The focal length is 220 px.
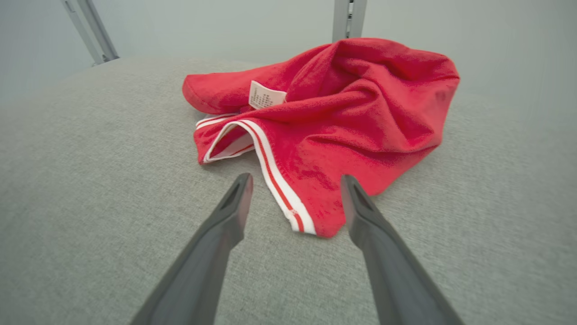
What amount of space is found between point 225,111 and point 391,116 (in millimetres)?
159

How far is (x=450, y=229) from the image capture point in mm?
156

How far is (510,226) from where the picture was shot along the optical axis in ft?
0.509

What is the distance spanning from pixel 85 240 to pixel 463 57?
0.746 meters

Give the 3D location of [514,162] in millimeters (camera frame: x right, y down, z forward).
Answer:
(210, 0, 200)

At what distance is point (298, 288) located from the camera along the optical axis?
0.448ft

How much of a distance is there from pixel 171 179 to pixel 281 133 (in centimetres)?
10.9

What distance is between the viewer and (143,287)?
144 millimetres

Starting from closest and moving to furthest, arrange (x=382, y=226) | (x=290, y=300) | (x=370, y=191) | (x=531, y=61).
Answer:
(x=382, y=226)
(x=290, y=300)
(x=370, y=191)
(x=531, y=61)

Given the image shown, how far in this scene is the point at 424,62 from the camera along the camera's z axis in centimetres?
18.3

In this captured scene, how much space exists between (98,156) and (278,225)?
0.699 feet

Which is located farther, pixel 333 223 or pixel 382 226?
pixel 333 223

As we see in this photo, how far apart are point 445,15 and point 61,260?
73.9 cm

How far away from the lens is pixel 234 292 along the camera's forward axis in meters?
0.138

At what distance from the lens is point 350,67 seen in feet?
0.599

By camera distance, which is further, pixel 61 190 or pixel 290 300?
pixel 61 190

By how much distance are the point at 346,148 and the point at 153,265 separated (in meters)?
0.165

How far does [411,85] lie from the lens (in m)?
0.190

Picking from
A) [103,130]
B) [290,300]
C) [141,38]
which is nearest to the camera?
[290,300]

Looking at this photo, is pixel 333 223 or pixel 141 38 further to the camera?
pixel 141 38

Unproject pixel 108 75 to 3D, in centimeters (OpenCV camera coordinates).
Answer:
(-32.8, -15.8, 39.6)

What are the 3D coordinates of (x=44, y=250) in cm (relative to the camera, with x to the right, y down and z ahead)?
(-19.4, 7.1, 16.7)

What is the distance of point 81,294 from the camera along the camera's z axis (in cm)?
14.5
